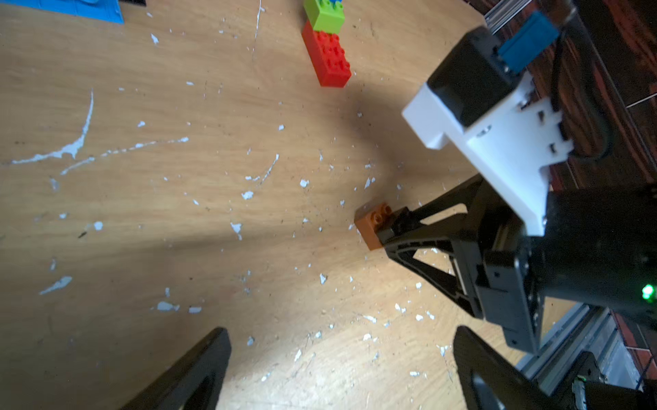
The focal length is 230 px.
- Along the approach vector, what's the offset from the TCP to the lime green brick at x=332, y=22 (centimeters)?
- Something like 23.3 cm.
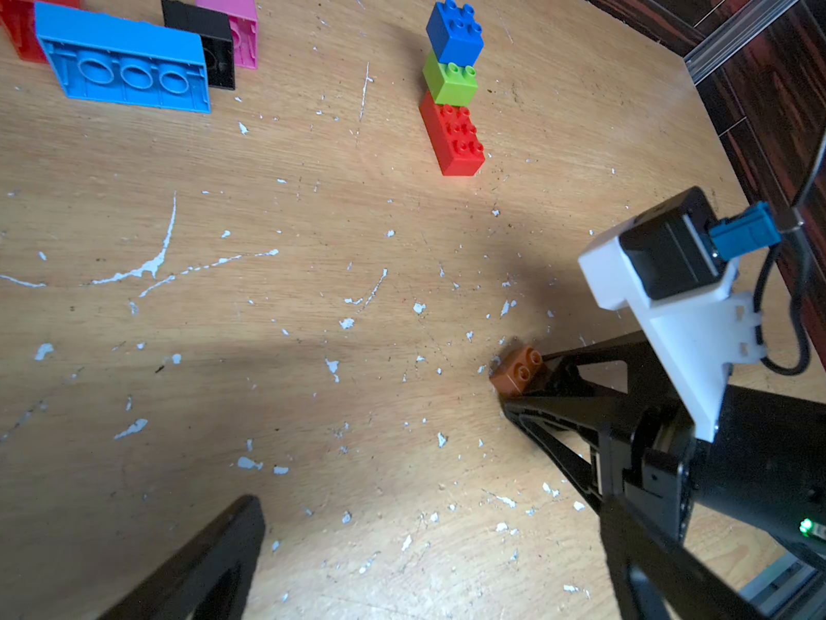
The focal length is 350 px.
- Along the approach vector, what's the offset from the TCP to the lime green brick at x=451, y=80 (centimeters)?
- Something like 24.3 cm.
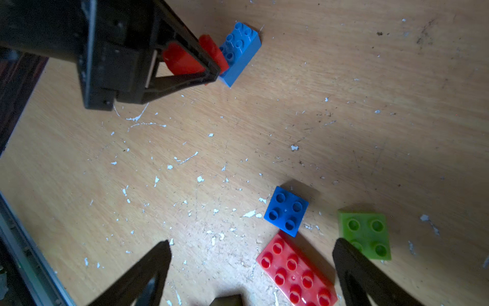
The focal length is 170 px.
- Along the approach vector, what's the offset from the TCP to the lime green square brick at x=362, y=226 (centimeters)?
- Something like 3.5 cm.
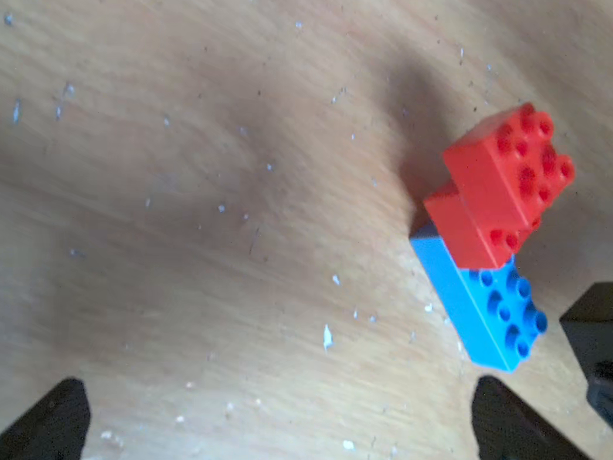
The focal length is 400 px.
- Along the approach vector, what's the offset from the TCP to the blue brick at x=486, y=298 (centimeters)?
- Something like 6.7 cm.
